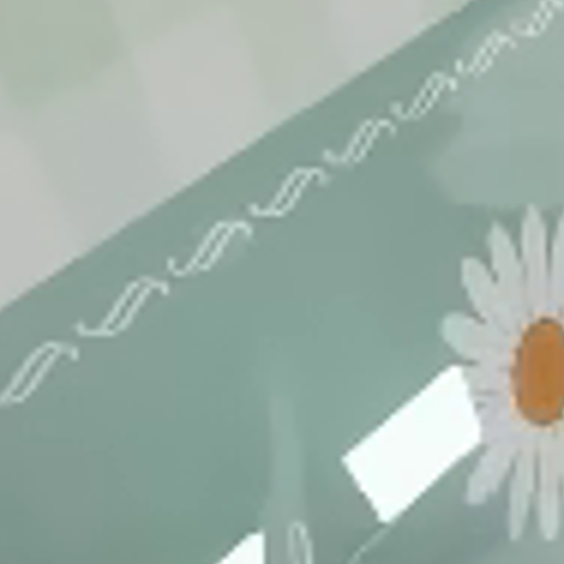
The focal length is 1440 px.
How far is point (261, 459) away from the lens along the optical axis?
0.426m

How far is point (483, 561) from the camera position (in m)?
0.498

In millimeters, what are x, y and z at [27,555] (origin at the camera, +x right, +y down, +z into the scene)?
(-66, 70, 369)

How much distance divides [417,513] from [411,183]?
109mm

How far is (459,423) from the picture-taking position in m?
0.490

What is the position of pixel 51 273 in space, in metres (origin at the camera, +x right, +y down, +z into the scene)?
(-0.059, -0.002, 0.375)

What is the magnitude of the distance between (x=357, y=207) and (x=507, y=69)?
0.296 ft

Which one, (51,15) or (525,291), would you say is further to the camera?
(525,291)

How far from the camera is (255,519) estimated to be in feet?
1.390

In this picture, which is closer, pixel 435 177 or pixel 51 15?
pixel 51 15

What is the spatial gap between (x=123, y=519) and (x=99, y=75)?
119 mm

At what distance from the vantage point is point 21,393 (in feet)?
1.210

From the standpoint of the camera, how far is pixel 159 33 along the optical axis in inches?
15.72

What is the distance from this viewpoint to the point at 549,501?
0.525 metres

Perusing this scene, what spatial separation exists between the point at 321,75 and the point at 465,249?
8.6 centimetres

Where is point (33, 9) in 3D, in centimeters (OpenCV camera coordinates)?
(-6.2, -6.8, 37.1)

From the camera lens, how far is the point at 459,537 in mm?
490

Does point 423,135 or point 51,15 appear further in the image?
point 423,135

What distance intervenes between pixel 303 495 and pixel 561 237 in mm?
155

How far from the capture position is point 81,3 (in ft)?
1.251

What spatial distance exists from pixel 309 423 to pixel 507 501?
0.106 metres
